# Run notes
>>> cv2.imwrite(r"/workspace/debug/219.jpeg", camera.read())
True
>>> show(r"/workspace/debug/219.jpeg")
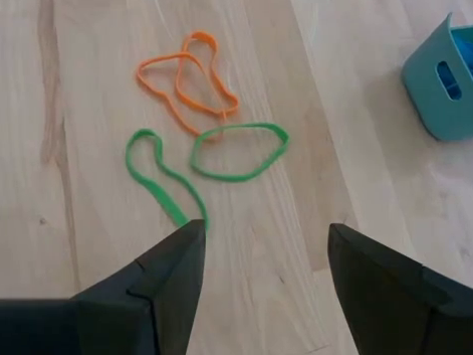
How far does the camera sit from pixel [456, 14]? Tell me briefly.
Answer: 0.368 m.
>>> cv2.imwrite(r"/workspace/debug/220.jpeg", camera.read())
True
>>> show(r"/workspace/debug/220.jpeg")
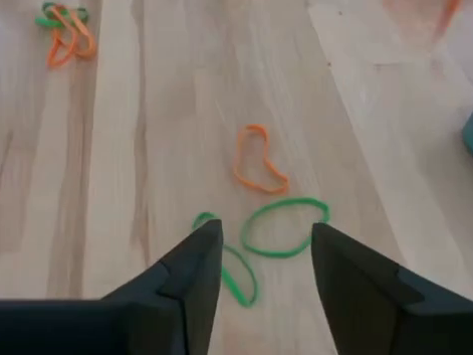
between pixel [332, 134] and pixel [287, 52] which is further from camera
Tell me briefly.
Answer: Farther: pixel [287, 52]
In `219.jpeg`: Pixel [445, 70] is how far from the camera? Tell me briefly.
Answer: Maybe 0.263 m.
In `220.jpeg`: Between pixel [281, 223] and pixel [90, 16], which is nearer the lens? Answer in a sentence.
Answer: That would be pixel [281, 223].
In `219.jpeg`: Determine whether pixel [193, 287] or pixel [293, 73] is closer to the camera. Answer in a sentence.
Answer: Pretty sure it's pixel [193, 287].
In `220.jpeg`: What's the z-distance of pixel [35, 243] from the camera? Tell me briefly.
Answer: Maybe 0.241 m.
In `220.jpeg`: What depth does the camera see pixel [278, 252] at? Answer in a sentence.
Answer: I'd say 0.240 m.
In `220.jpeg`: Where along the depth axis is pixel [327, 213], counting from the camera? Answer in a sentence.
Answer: It's 0.257 m away.
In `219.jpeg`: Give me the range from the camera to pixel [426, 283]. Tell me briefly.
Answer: About 0.066 m from the camera.
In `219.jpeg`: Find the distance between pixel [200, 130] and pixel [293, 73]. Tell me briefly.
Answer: Around 0.097 m.
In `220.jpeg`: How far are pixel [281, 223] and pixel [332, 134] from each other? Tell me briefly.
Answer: Around 0.100 m, point to point.
